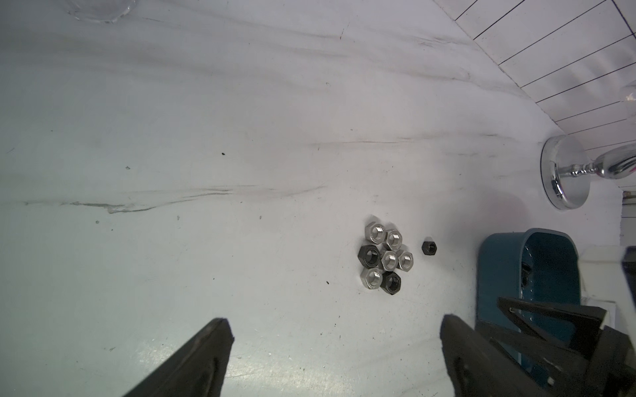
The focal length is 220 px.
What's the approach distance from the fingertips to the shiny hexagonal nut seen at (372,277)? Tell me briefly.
5.7 inches along the approach axis.
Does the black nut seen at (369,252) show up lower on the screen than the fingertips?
No.
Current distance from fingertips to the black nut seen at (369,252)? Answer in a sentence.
I estimate 7.5 inches.
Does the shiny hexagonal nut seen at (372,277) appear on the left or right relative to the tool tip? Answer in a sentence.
It's right for the shiny hexagonal nut seen at (372,277).
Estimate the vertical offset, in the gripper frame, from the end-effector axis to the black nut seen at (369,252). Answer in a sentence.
In the gripper's frame, the vertical correction needed to align with the black nut seen at (369,252) is 3.7 inches down.
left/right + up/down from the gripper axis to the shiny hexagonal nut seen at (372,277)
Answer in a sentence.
In the gripper's frame, pointing the fingers straight at the shiny hexagonal nut seen at (372,277) calls for a shift of 2.2 inches to the right and 4.7 inches down.
